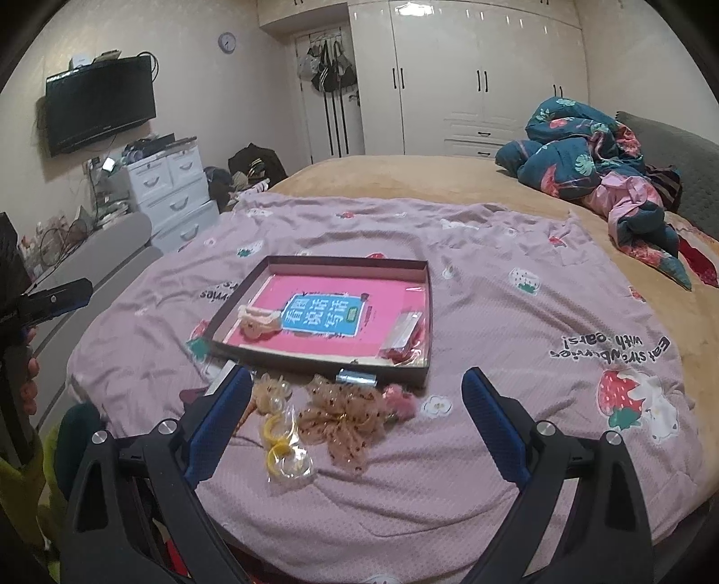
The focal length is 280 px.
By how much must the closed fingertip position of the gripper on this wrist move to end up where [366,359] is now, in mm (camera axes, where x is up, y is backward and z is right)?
(-44, -214, 11)

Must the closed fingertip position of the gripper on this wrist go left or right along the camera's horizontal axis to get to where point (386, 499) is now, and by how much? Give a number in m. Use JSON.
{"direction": "right", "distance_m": 0.025}

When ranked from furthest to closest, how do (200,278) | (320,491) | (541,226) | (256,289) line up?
(541,226) > (200,278) > (256,289) > (320,491)

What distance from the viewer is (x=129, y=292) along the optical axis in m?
0.508

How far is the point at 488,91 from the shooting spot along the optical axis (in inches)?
71.73

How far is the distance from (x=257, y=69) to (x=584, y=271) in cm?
318.6

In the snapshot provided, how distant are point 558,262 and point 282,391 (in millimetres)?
554

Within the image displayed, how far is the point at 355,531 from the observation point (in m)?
0.172

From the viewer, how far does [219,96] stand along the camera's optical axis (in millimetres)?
1693

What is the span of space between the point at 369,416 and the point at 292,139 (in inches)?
138.35

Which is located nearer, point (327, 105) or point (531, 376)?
point (531, 376)

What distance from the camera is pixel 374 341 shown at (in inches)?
14.43

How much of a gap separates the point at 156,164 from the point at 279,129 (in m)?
2.016

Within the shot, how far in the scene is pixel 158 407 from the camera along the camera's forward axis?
276 millimetres

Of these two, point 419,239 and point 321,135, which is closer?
point 419,239

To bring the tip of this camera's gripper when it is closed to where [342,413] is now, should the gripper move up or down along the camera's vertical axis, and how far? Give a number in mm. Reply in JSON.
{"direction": "down", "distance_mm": 84}

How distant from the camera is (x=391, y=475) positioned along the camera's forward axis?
0.213m

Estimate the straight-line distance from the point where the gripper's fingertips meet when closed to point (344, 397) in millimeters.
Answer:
155

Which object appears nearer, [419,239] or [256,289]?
[256,289]

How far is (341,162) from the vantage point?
150.6 centimetres

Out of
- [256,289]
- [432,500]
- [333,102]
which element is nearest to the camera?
[432,500]

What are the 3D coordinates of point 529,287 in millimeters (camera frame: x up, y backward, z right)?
(13, -404, 295)

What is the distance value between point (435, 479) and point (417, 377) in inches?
4.55

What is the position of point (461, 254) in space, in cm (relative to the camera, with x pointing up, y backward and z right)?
(7.8, -49.4, 19.9)

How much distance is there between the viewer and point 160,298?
0.488 metres

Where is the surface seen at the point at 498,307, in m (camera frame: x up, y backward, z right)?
(-0.019, -0.383, 0.217)

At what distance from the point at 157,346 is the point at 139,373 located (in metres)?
0.060
